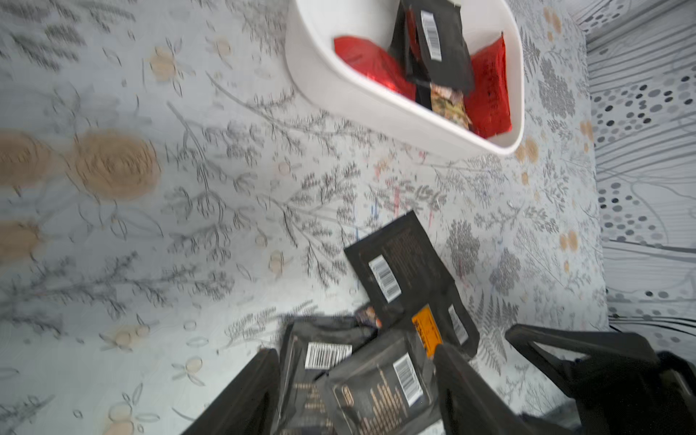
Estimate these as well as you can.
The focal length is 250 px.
Which way along the left-right axis of the frame is the big barcode sachet seen at (404, 277) from the hand?
right

the spot where the black barcode-labelled sachet seen at (382, 272) is: what camera-relative move (left/right, up/down, forward/back) gets the white plastic tub seen at (334, 86) there? I need it in millimetres. Count right and up and forward as positive.
+40, -131, +50

Assuming the big barcode sachet seen at (404, 277) stays put, should the white plastic tub seen at (334, 86) be carried down or up in the picture to reach it?
down

